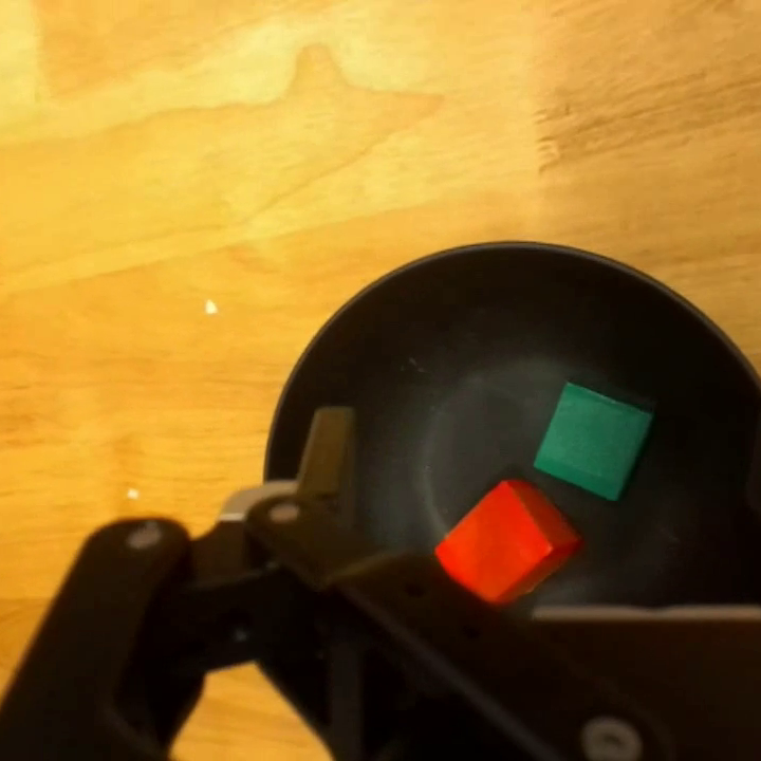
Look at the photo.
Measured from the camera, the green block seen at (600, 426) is 280 mm away.
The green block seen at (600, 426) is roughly 33 mm across.
